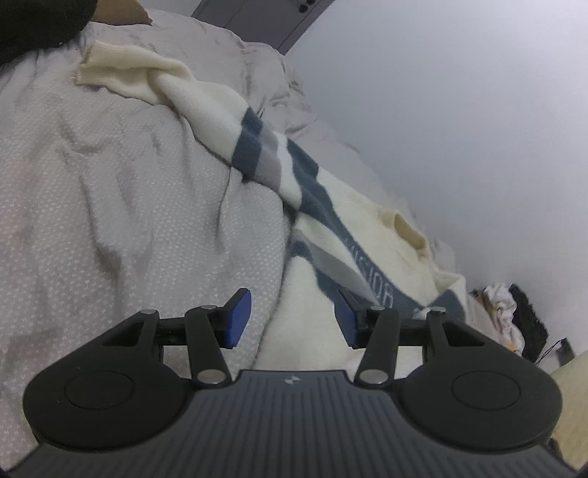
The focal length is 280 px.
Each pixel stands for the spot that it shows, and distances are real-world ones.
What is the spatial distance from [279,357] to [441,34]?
4.820ft

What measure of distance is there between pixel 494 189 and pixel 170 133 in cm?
132.5

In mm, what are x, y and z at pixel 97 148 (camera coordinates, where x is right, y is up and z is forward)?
(-227, 97, 241)

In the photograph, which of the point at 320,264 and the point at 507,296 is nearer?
the point at 320,264

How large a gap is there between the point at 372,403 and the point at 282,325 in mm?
192

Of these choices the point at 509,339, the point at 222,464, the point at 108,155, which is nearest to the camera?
the point at 222,464

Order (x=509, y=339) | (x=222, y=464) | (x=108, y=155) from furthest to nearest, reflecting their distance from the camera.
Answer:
(x=509, y=339)
(x=108, y=155)
(x=222, y=464)

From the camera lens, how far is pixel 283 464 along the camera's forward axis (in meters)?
0.036

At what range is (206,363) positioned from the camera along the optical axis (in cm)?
6.6

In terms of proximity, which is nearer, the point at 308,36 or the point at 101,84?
the point at 101,84

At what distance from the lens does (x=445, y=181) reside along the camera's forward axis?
1171mm

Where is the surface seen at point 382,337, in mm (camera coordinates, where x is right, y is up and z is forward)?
(27, -33, 81)

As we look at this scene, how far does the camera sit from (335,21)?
45.62 inches

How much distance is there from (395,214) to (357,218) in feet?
0.512

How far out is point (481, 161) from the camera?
1.055m

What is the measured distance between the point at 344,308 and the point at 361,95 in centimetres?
137.2

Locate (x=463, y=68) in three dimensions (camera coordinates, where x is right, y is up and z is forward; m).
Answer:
(0.778, 0.780, 0.949)

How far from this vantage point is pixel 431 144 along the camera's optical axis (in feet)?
3.791

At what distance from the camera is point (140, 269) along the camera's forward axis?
21.0 cm

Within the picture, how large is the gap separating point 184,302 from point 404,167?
1266 millimetres

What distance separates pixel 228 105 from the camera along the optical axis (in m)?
0.398

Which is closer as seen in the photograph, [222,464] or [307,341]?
[222,464]

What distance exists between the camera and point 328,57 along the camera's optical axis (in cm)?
125.5
